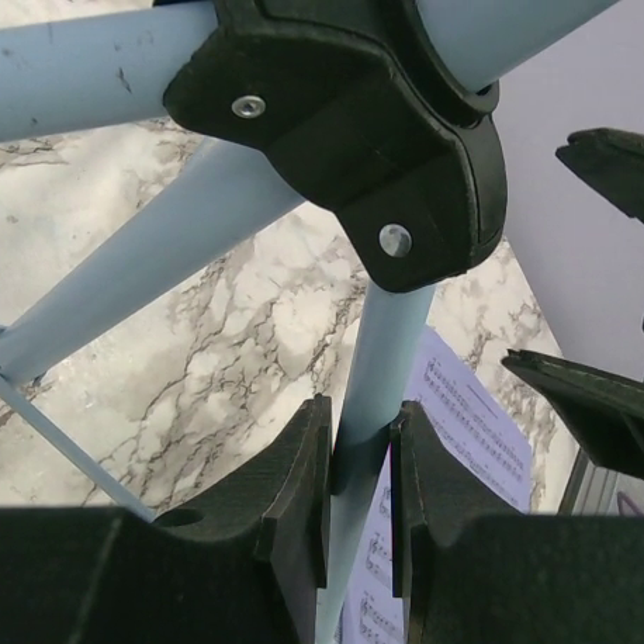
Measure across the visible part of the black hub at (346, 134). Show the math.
Physical span: about 3.3 cm
Edge pixels: (300, 192), (427, 35)
Span in the image = sqrt((427 - 300)^2 + (192 - 35)^2) = 202 px
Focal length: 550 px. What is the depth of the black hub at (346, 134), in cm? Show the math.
Depth = focal length * physical span / span in the image = 550 * 3.3 / 202 = 9.0 cm
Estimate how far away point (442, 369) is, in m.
0.50
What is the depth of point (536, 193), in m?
0.69
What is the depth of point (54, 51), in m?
0.08
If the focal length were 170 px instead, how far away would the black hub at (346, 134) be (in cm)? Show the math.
Depth = focal length * physical span / span in the image = 170 * 3.3 / 202 = 2.8 cm
